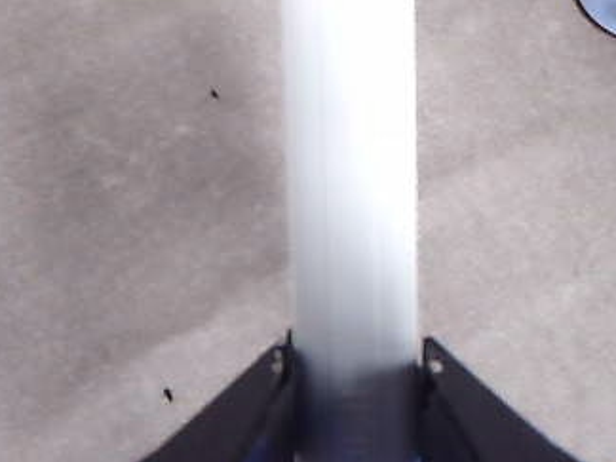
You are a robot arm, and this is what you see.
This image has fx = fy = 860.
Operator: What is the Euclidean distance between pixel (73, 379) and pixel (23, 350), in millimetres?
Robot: Roughly 21 mm
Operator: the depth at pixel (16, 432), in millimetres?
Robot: Roughly 310 mm
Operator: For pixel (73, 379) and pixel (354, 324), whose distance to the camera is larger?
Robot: Pixel (73, 379)
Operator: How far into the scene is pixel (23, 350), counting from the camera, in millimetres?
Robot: Roughly 318 mm
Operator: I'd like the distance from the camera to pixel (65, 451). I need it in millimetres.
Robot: Roughly 309 mm
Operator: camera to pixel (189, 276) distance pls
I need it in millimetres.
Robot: Roughly 331 mm
